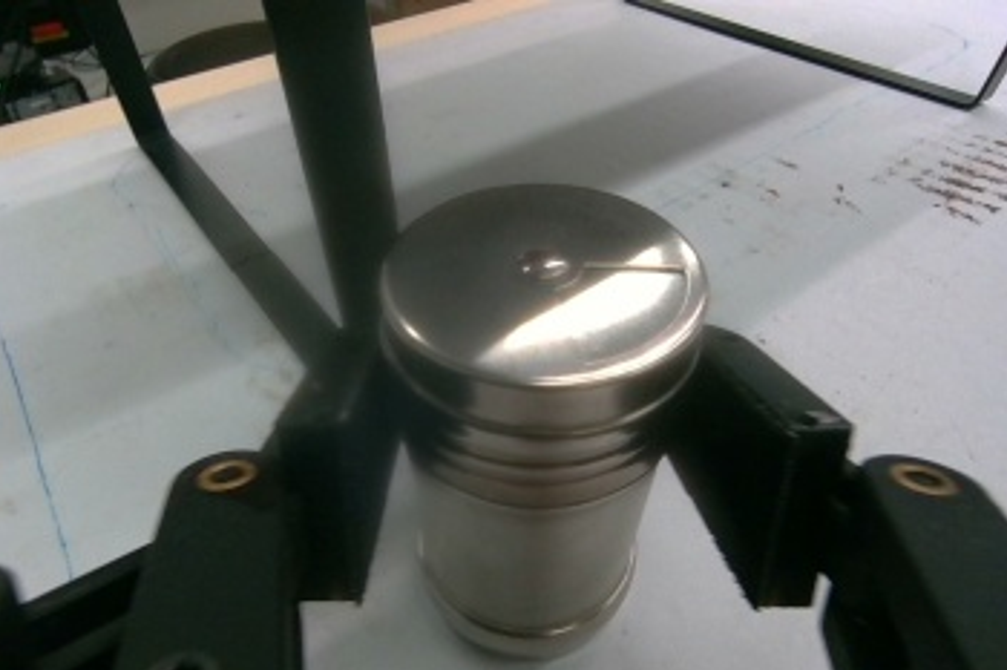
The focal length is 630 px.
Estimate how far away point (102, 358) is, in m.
0.181
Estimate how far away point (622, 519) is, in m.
0.082
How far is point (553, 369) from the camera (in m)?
0.063
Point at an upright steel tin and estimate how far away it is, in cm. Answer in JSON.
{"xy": [539, 432], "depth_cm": 6.6}
